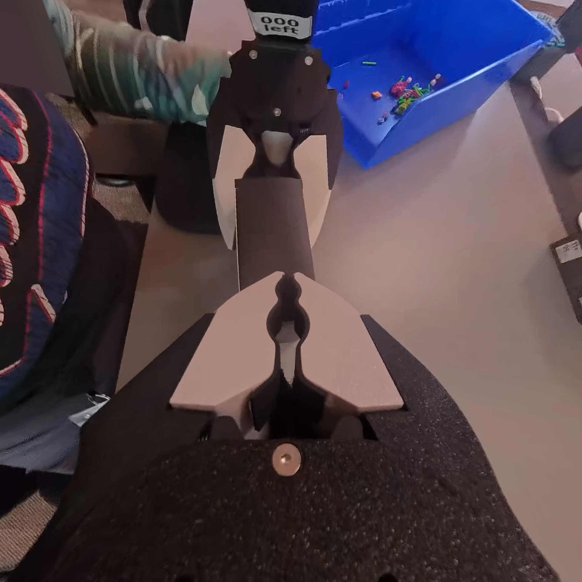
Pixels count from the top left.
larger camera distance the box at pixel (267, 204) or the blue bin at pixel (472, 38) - the blue bin
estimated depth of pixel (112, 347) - 0.250 m
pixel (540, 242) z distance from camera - 0.340 m
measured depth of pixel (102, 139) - 0.348 m
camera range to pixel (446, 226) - 0.328 m
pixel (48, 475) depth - 0.361 m
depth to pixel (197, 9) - 0.396 m
